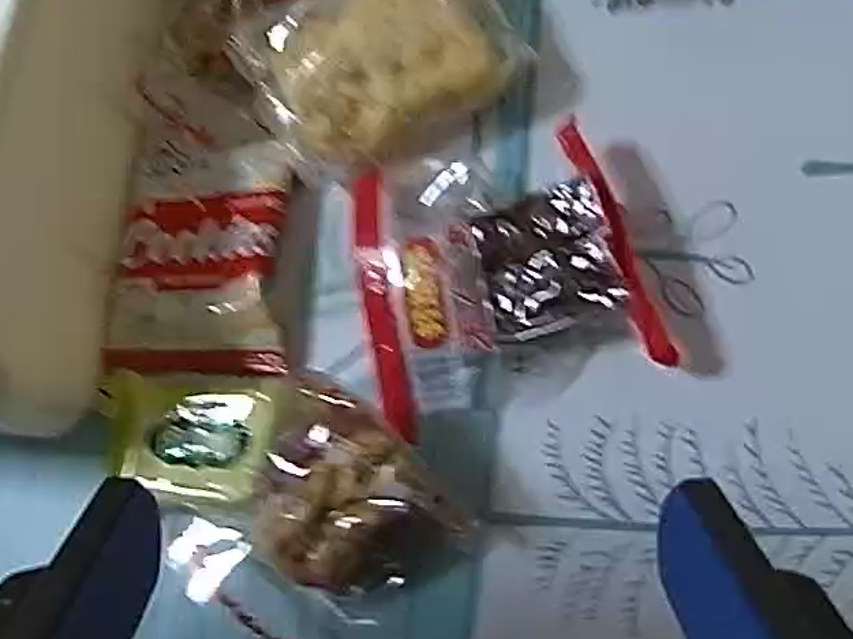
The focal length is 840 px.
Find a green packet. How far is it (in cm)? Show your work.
Location: (197, 438)
Endpoints: (189, 509), (196, 376)
Span in pixels = sqrt((196 - 189)**2 + (509 - 376)**2) = 133 px
True span ~ 4.2 cm
Depth = focal length * true span / span in pixels = 840 * 4.2 / 133 = 26.5 cm
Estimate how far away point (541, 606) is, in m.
0.221
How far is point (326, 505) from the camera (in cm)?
21.6
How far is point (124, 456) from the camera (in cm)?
25.5
